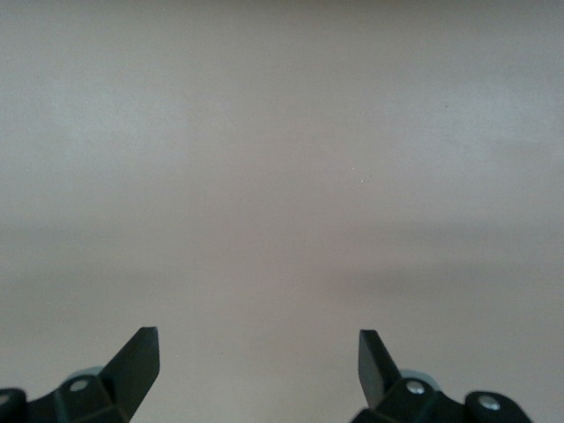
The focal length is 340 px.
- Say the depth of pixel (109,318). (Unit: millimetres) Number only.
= 544
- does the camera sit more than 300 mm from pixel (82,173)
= yep
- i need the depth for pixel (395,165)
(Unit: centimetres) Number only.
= 50.9
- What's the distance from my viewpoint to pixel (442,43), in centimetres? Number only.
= 48.3
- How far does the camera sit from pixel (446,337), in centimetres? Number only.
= 55.1
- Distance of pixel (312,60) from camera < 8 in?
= nope
